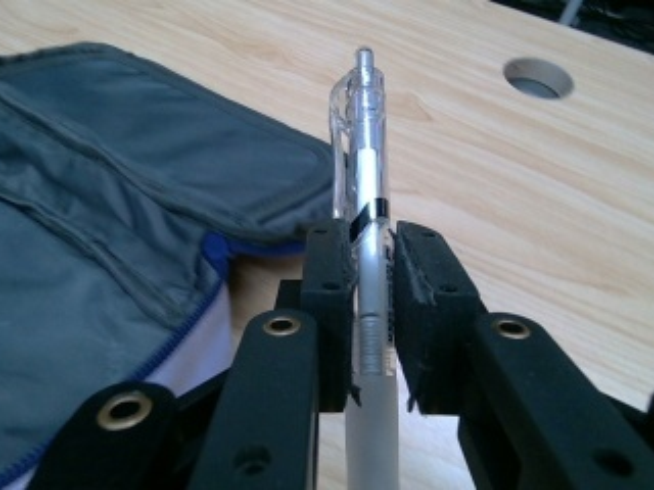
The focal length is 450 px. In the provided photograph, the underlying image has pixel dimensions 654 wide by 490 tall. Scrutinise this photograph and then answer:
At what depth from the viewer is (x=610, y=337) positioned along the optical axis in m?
0.199

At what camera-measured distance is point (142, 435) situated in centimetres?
5.4

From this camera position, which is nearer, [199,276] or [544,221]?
[199,276]

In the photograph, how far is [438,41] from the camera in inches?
13.12

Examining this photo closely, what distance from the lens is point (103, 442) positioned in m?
0.053

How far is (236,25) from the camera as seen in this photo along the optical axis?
0.332 meters

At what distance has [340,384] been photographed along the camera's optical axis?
3.07 inches

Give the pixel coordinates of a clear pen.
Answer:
(364, 154)

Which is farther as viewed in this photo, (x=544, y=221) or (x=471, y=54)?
(x=471, y=54)

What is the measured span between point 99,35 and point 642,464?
1.235ft

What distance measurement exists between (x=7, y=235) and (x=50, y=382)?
8.1 cm

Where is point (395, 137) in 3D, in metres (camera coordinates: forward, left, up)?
(0.269, -0.042, 0.065)

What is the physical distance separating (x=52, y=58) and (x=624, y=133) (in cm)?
35.9

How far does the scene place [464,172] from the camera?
0.838ft

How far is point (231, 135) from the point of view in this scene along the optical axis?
23.5 centimetres

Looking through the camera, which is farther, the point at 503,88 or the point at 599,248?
the point at 503,88

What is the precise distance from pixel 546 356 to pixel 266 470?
1.66 inches

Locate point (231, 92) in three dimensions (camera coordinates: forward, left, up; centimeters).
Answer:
(28.6, 6.1, 9.8)
